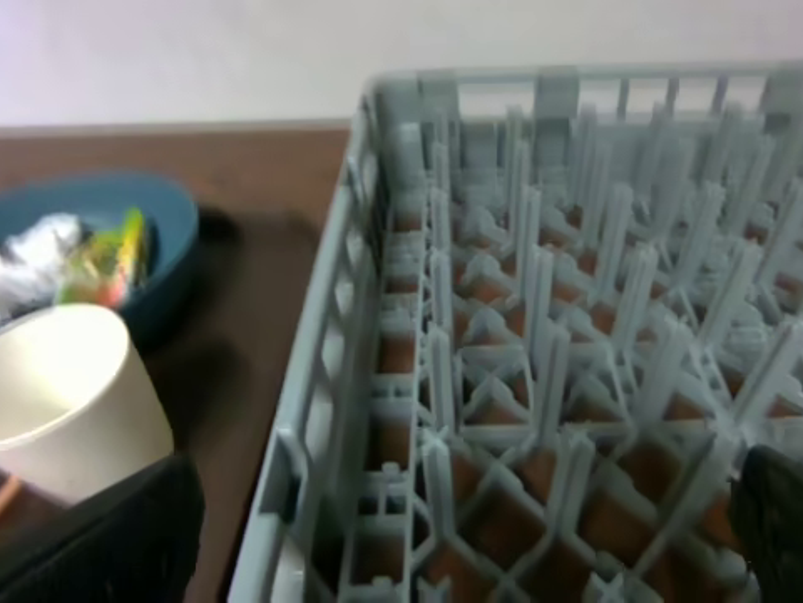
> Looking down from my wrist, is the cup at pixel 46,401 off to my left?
Yes.
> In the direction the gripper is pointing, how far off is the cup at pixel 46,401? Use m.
0.145
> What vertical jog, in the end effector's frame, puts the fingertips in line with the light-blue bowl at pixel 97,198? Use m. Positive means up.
-0.032
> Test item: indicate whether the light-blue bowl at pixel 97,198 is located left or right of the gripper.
left
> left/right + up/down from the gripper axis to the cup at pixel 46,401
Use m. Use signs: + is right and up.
[-0.202, -0.083]
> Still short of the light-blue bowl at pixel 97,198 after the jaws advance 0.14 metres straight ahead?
Yes.
